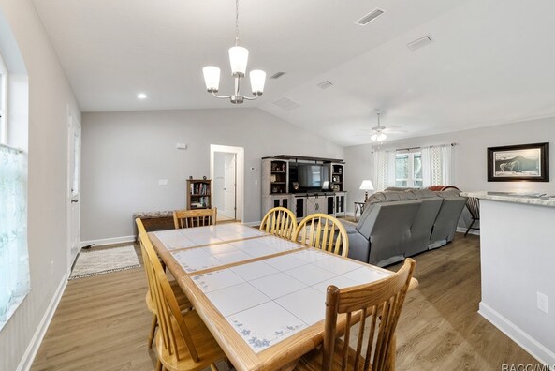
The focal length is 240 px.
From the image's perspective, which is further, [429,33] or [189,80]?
[189,80]

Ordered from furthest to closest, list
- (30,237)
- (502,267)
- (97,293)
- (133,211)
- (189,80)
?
(133,211)
(189,80)
(97,293)
(502,267)
(30,237)

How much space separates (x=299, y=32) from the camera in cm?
267

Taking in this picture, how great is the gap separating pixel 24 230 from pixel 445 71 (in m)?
5.02

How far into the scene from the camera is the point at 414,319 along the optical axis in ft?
7.27

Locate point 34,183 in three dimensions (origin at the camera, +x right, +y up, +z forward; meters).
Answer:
(-1.77, 0.02, 1.72)

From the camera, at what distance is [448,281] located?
298cm

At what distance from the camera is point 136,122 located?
4687mm

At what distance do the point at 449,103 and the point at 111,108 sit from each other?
623cm

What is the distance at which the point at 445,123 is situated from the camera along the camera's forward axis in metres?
5.58

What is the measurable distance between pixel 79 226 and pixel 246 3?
434 cm

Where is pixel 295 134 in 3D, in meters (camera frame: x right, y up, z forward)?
(0.52, 1.52, 7.19)

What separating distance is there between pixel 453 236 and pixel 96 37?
610 centimetres

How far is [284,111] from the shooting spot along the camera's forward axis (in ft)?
21.0

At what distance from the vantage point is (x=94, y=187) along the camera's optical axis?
438 cm

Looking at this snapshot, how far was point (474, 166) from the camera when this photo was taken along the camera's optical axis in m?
5.61

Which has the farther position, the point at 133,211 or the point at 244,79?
the point at 133,211

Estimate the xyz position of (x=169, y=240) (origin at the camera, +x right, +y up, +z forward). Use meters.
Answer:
(-0.86, -0.44, 1.93)

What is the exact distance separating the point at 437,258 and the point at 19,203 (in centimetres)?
474

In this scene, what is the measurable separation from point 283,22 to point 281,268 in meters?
2.37

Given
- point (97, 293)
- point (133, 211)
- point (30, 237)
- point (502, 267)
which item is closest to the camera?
point (30, 237)

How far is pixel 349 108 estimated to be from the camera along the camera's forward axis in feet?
17.8

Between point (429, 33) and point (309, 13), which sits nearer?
point (309, 13)
